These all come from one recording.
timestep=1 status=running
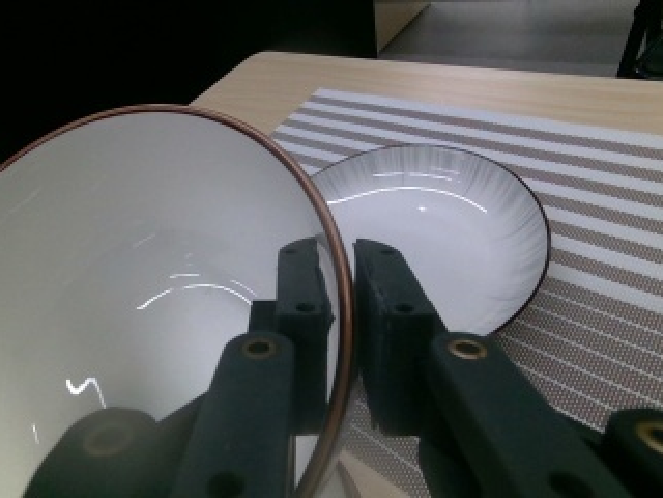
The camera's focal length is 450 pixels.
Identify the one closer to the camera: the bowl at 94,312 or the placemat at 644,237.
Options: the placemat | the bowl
the bowl
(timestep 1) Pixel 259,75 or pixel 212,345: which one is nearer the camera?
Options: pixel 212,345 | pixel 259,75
pixel 212,345
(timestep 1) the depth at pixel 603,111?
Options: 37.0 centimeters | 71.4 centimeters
37.0 centimeters
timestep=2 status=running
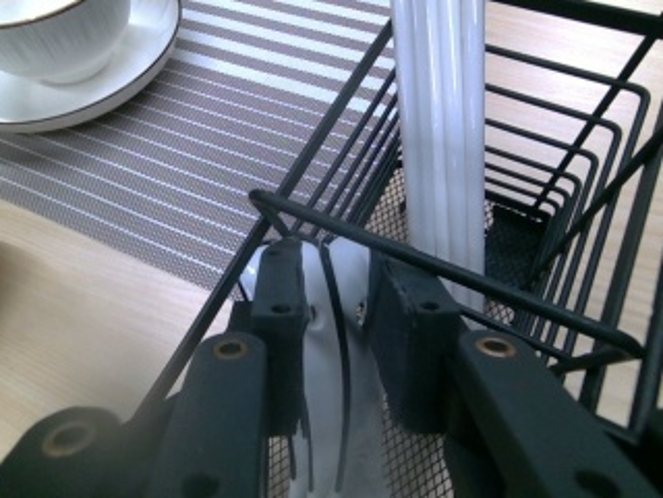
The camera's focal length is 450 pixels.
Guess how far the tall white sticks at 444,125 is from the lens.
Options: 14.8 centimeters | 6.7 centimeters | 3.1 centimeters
14.8 centimeters
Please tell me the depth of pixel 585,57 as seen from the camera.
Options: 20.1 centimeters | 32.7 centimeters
32.7 centimeters
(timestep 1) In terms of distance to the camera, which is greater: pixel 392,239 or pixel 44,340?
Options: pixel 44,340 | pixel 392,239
pixel 392,239
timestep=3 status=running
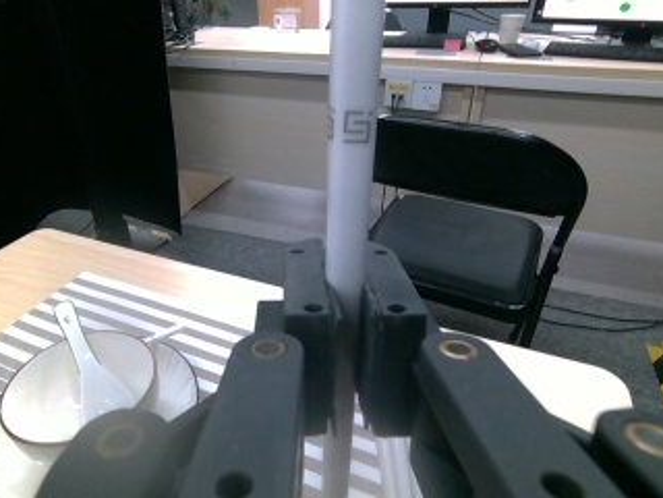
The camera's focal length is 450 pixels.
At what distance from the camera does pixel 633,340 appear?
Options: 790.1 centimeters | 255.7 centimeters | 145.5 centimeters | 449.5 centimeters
145.5 centimeters
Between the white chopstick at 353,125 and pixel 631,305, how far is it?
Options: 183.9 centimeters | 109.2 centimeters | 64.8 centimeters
183.9 centimeters
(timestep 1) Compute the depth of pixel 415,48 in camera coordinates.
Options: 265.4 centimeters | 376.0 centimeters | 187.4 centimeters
187.4 centimeters
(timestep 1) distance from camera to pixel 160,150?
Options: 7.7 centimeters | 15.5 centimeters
15.5 centimeters
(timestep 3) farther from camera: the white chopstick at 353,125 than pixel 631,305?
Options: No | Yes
No
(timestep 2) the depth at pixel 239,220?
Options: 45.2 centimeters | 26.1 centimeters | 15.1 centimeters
26.1 centimeters
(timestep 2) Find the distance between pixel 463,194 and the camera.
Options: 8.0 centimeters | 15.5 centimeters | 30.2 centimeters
15.5 centimeters
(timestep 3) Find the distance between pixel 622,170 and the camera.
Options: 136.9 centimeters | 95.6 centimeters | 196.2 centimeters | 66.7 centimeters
136.9 centimeters
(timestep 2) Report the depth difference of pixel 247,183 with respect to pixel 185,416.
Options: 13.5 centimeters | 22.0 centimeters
22.0 centimeters
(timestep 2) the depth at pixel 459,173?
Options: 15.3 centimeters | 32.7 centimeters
15.3 centimeters
